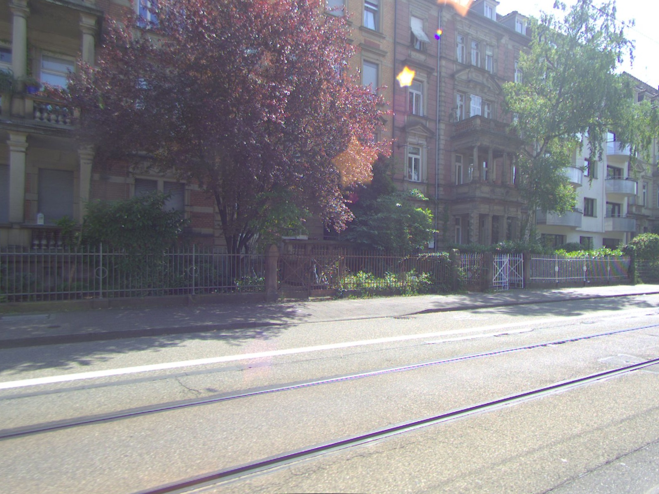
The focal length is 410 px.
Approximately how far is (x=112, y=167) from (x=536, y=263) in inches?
711

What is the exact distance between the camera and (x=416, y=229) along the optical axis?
1745cm

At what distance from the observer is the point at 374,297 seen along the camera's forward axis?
41.4ft

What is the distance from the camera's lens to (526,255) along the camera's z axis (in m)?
17.8

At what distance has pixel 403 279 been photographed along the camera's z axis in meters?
14.3

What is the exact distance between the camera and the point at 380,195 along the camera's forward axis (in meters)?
19.3

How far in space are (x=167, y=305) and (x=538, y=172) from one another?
1943cm

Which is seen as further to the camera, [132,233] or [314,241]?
[314,241]

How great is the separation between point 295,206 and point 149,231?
371 cm

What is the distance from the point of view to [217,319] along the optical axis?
8143 millimetres

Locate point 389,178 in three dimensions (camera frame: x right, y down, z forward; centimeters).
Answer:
(284, -314, 1944)

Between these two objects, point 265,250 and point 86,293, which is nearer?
point 86,293

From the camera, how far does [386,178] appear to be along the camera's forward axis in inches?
765

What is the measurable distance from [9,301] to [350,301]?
7906 mm

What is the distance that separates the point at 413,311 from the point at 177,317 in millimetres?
5796

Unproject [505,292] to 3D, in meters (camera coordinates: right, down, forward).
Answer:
(6.68, 1.66, 15.46)

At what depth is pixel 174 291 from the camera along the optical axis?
1016 cm

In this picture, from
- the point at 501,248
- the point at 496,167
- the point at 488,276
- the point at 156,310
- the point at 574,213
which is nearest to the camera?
the point at 156,310

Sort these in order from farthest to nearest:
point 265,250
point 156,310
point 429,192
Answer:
point 429,192, point 265,250, point 156,310

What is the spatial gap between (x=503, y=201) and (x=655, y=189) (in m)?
24.7

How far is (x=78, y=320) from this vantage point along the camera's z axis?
7557mm

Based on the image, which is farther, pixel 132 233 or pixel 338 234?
pixel 338 234

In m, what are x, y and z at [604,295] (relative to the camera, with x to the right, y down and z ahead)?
(10.36, 1.77, 15.40)
